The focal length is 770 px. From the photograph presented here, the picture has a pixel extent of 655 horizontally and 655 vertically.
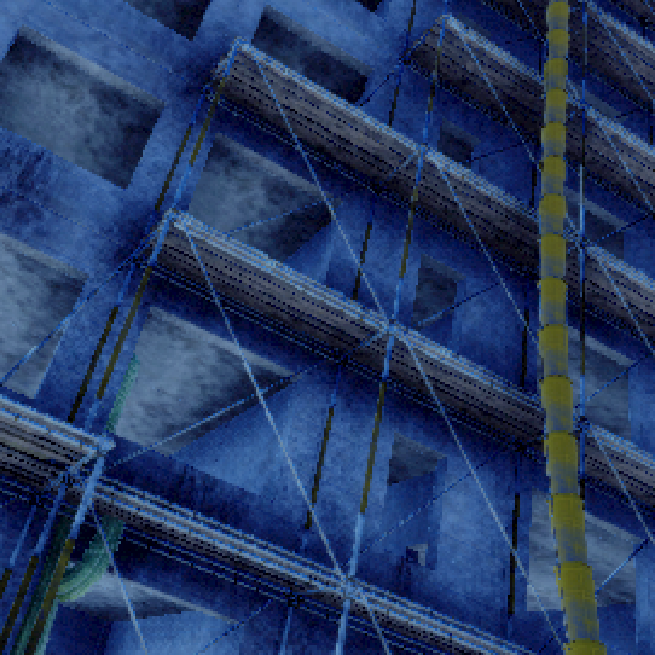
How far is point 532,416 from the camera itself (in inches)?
564

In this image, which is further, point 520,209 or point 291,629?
point 520,209

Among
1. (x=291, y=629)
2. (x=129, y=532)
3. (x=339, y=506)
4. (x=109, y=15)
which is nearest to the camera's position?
(x=129, y=532)

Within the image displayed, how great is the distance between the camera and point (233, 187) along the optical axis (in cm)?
1644

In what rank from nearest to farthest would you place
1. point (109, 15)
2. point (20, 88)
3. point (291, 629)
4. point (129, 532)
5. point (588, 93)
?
point (129, 532) → point (291, 629) → point (109, 15) → point (20, 88) → point (588, 93)

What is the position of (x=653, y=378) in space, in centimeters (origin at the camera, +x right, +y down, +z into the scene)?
(726, 103, 1859)

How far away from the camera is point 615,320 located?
18220mm

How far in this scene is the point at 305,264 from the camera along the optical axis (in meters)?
17.0

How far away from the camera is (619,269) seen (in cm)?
1641

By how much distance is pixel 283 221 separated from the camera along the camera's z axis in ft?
56.2

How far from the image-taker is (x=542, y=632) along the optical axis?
46.9 ft

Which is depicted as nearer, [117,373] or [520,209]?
[117,373]

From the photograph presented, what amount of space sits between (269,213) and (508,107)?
6.39m

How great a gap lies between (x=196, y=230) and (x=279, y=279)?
155 cm

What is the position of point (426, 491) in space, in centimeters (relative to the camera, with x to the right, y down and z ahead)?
(198, 335, 1690)

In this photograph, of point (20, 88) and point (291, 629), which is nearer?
point (291, 629)

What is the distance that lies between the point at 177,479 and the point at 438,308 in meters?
9.23

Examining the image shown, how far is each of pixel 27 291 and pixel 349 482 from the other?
22.0 feet

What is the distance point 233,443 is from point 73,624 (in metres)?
5.86

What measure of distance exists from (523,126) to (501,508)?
931 cm

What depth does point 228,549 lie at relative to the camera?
984 centimetres

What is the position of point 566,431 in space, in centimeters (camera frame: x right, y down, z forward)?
(351, 149, 1227)

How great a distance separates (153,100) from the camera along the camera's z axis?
13915 millimetres
